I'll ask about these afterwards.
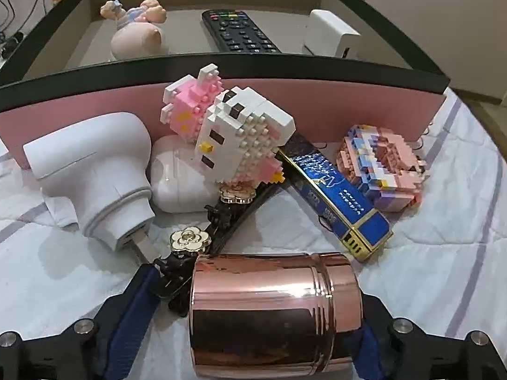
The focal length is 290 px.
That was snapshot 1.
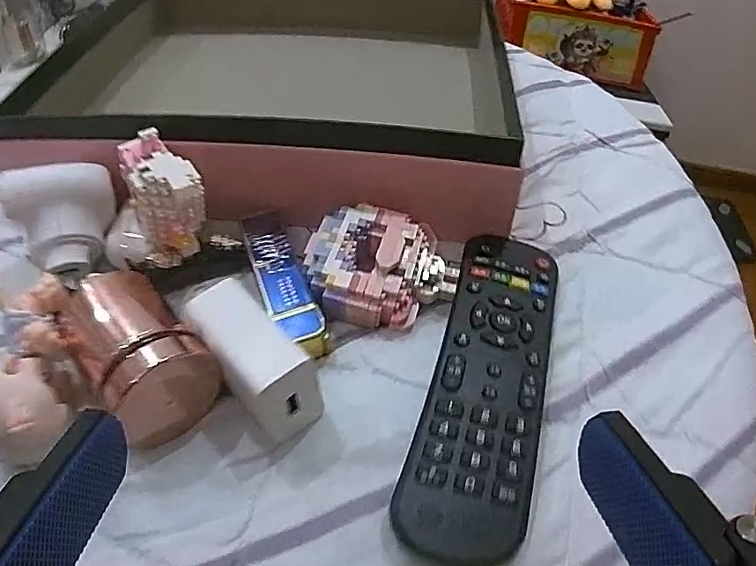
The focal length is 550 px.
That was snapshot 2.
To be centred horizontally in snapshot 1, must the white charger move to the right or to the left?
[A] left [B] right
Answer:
A
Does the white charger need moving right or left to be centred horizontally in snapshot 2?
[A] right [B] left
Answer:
A
